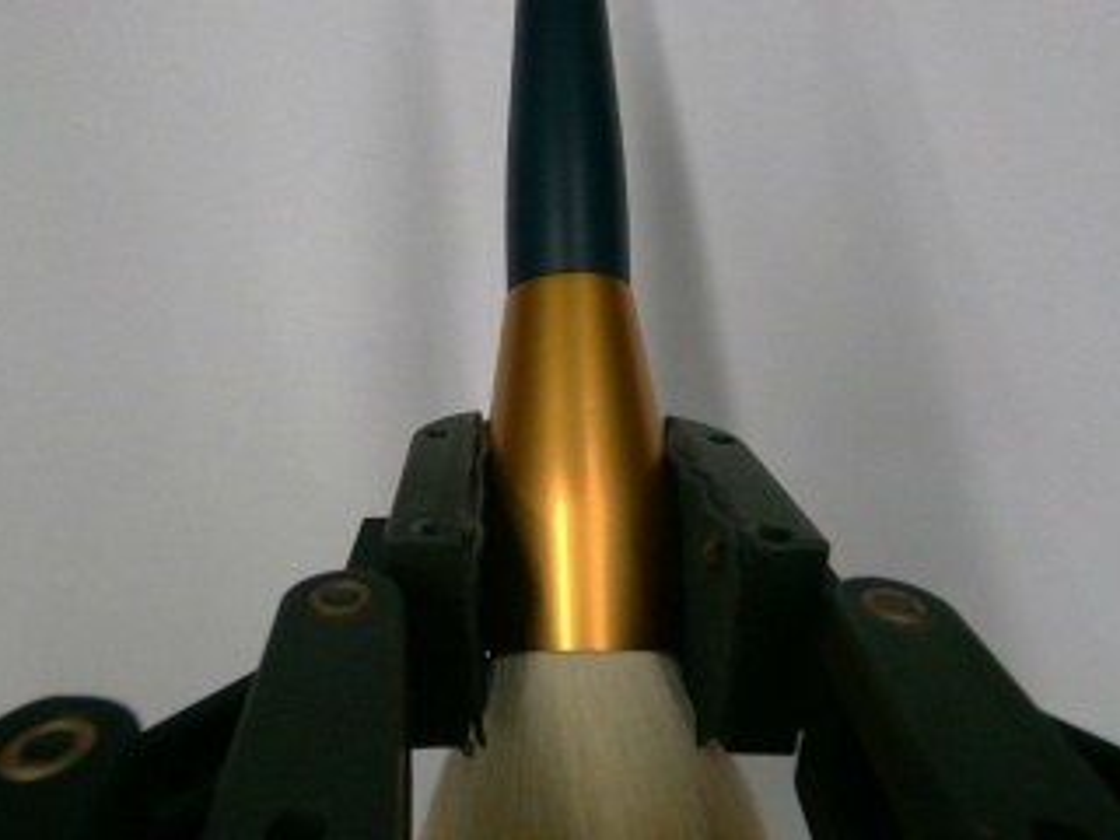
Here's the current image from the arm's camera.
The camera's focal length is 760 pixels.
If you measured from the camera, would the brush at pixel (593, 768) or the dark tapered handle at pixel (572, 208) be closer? brush
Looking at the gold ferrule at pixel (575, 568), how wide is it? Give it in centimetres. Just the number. 2.0
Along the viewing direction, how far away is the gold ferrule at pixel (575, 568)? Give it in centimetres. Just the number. 8.1
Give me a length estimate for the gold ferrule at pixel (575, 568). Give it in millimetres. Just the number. 43
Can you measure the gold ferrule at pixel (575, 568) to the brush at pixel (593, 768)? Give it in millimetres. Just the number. 20
